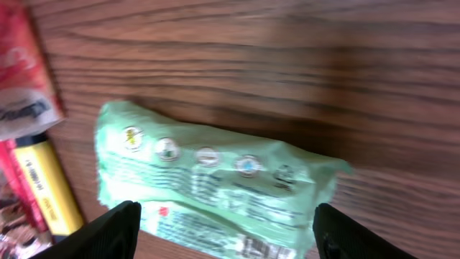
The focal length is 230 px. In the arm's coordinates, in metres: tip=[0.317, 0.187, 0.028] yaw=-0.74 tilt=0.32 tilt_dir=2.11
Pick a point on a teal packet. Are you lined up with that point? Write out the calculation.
Teal packet: pixel (228, 188)
Going straight down, the gripper lands at: (237, 194)
Offset right in the picture ≈ -0.004 m
Offset up in the picture ≈ 0.003 m
Picture right, in the arm's axes = (cos(yaw), sin(yaw)) = (cos(-0.74), sin(-0.74)) = (0.738, -0.674)
Picture up, in the arm's axes = (-sin(yaw), cos(yaw)) = (0.674, 0.738)
Move = offset right · picture right + offset up · picture up = -0.004 · (0.738, -0.674) + 0.003 · (0.674, 0.738) = (-0.001, 0.005) m
Goal = tip + move = (0.317, 0.187) + (-0.001, 0.005) = (0.316, 0.192) m
Length of the move = √((-0.001)² + 0.005²) = 0.005 m
Lined up (within 0.02 m)? 0.005 < 0.02, so yes
